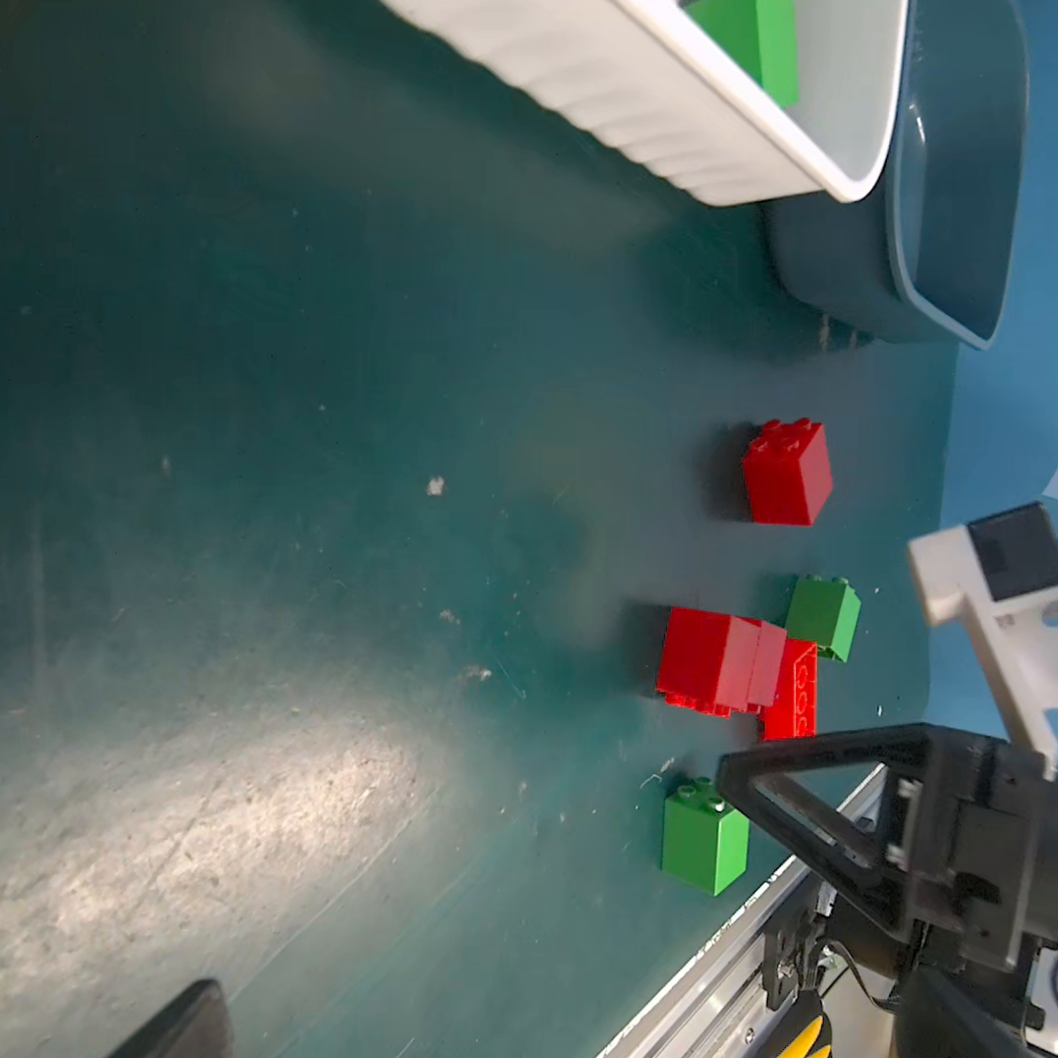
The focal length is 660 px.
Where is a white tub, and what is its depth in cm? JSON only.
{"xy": [597, 42], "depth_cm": 16.1}
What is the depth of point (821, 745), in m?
0.25
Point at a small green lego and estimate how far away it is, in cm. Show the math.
Position in the image: (708, 832)
Endpoints: (663, 835), (748, 838)
Size in pixels = √((748 - 663)² + (838 - 835)²) = 85 px
Physical size ≈ 4.2 cm
Depth = focal length · physical size / size in pixels = 660 · 4.2 / 85 = 32.6 cm
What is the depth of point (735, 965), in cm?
43.1
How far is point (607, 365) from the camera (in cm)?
25.2
